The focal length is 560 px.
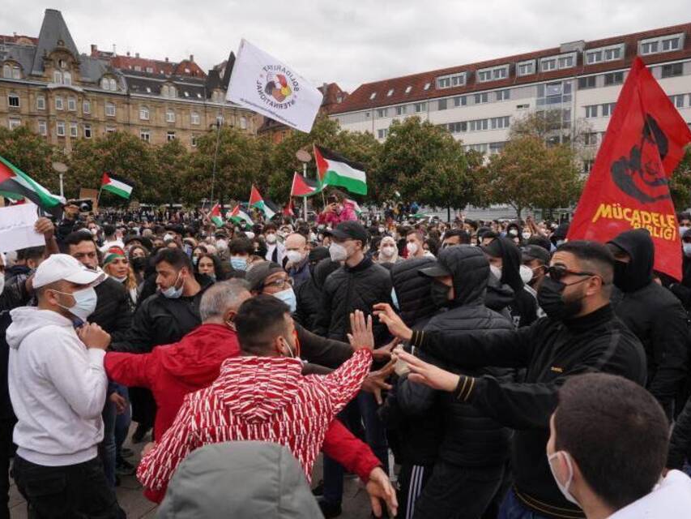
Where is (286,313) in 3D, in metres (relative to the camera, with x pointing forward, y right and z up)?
(2.48, -0.26, -0.24)

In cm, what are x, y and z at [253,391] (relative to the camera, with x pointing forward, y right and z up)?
(209, -34, -49)

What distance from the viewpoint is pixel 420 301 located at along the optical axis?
3.77 metres

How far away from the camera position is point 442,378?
2.38 m

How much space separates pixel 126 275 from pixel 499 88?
210ft

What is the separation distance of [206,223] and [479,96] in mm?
53393

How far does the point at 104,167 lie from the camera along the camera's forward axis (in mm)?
48259

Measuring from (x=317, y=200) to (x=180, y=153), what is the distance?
74.8 feet

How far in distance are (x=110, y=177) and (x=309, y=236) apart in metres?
6.67

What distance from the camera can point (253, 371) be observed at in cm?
216

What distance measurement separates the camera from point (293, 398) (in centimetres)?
220

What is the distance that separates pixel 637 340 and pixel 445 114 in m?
69.1

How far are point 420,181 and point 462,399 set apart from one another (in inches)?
1425

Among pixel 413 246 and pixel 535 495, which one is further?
pixel 413 246

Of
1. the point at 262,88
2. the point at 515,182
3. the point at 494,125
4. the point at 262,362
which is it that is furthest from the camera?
the point at 494,125

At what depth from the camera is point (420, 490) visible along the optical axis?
3.17m

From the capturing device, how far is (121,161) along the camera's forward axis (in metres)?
48.7

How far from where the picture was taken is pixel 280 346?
7.72 ft

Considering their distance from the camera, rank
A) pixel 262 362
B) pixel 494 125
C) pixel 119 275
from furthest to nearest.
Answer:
pixel 494 125
pixel 119 275
pixel 262 362

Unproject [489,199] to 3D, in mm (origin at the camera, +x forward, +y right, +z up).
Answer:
(42134, 10852, 4544)

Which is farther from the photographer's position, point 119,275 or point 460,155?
point 460,155

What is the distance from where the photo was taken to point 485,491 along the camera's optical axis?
9.86ft

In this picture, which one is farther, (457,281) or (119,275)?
(119,275)
